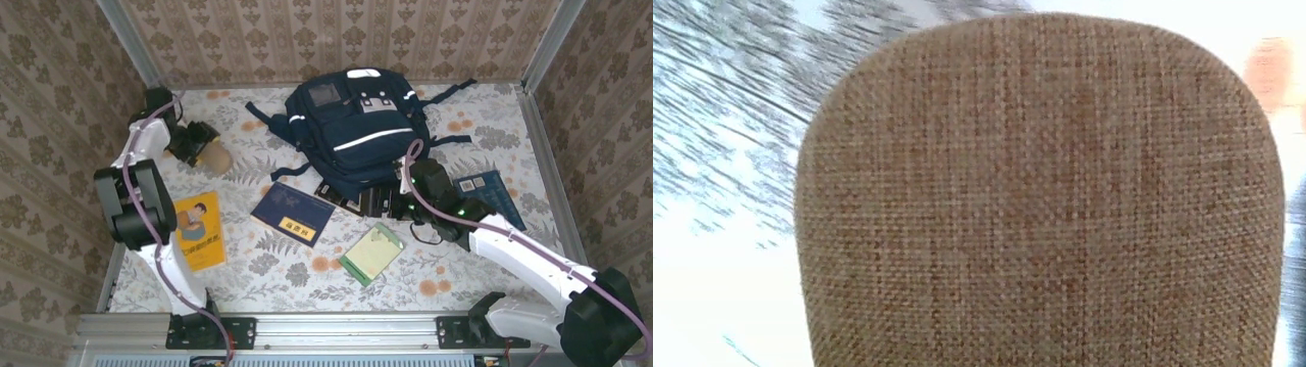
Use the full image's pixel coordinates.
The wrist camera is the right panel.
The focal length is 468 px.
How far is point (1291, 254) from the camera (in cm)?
24.6
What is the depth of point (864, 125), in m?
0.055
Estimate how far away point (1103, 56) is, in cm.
5.5
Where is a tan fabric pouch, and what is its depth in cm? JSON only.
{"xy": [1038, 257], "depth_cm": 5.6}
